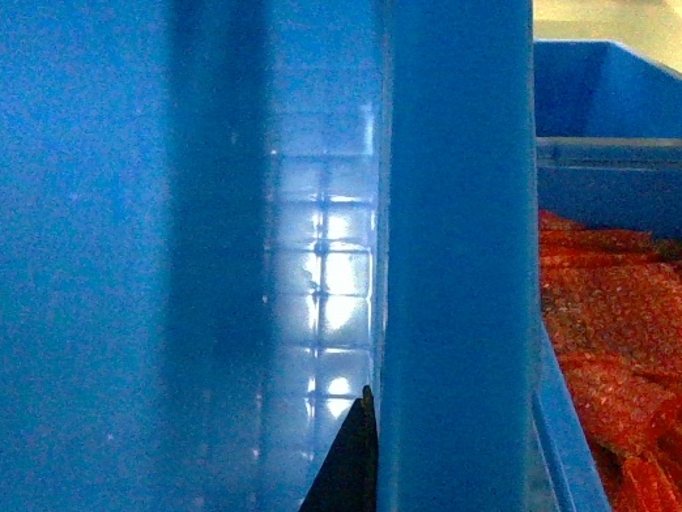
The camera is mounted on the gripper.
(1) What's the distance to the spot at pixel (192, 85) from the camera position? Roughly is fine.
Solution: 23 centimeters
(2) is the spot at pixel (105, 452) behind the spot at pixel (451, 163) depth-wise
Answer yes or no.
Solution: yes
(3) Could you estimate how far the spot at pixel (340, 195) is from the camera? Roughly is fine.
Solution: 24 centimeters
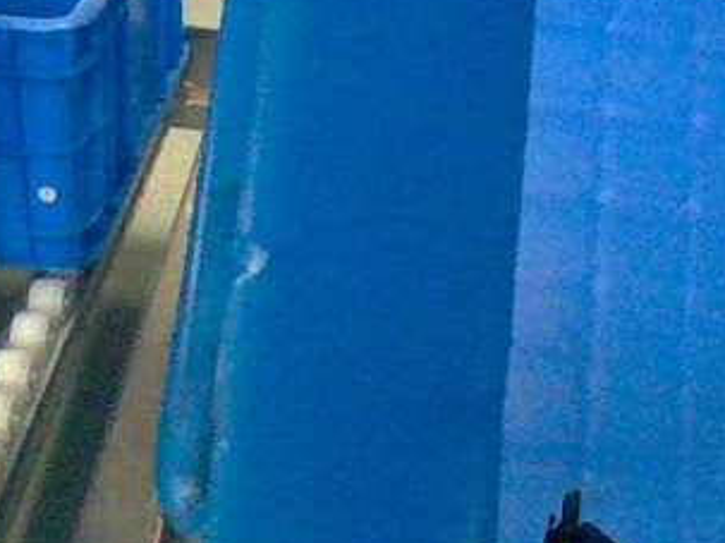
(4) What's the distance to the spot at pixel (264, 309) from the camera position? Roughly is fine.
Solution: 6 centimeters
(5) is the spot at pixel (695, 108) behind the spot at pixel (269, 312) depth-wise
Answer yes or no.
Solution: yes
(6) Could you estimate how far the spot at pixel (644, 166) is from the camera? Roughly is fine.
Solution: 22 centimeters
